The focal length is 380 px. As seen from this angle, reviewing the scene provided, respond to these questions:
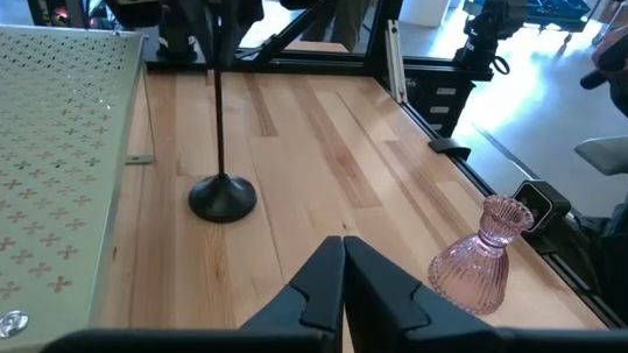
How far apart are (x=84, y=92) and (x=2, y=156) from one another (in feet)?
0.283

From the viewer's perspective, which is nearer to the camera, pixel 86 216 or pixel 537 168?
pixel 86 216

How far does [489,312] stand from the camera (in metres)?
0.346

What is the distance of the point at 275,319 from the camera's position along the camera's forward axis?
0.061 metres

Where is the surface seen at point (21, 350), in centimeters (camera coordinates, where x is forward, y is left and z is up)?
(12.4, 10.0, -5.9)

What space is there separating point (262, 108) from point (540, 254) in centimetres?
43.2

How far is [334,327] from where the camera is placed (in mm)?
60

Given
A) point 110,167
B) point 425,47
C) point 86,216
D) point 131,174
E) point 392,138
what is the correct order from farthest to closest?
point 425,47 > point 392,138 > point 131,174 > point 110,167 > point 86,216

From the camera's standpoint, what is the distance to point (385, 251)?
39.3 centimetres

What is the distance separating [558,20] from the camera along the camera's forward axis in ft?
12.443

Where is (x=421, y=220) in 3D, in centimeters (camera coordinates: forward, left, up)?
(44.1, -12.5, -5.2)

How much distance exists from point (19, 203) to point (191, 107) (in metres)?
0.425

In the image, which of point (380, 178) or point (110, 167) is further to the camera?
point (380, 178)

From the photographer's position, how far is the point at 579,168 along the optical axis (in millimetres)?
2293

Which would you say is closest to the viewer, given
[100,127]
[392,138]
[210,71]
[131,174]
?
[100,127]

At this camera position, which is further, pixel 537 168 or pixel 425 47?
pixel 425 47

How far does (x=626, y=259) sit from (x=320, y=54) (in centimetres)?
61.8

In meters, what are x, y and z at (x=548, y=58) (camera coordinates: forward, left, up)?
(4.089, -2.512, 1.261)

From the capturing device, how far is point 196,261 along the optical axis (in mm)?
346

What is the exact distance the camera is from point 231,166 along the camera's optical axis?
0.473m

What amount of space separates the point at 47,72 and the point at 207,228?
7.46 inches

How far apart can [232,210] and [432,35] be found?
373.1 cm

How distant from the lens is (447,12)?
12.759 feet
